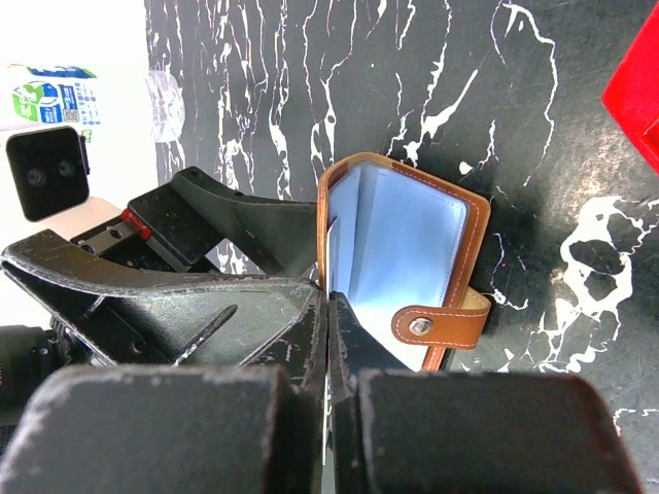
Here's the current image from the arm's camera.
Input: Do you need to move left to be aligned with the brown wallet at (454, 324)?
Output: No
